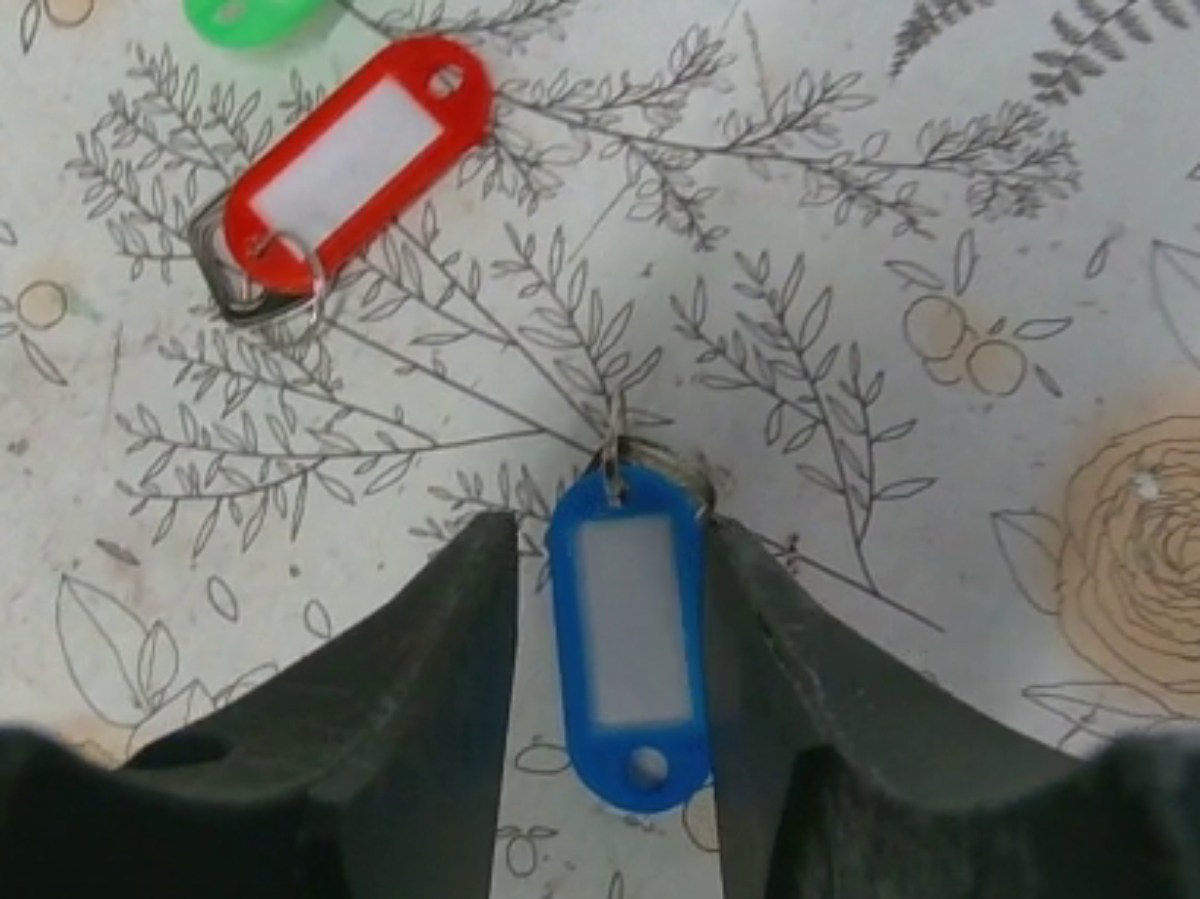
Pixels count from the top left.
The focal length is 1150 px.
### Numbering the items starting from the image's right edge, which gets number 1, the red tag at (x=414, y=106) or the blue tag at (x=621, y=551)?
the blue tag

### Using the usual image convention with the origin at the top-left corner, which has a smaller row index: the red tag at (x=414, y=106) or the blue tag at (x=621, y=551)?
the red tag

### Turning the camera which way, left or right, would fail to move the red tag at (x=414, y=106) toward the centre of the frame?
right

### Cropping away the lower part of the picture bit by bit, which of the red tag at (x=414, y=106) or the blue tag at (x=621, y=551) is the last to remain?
the red tag

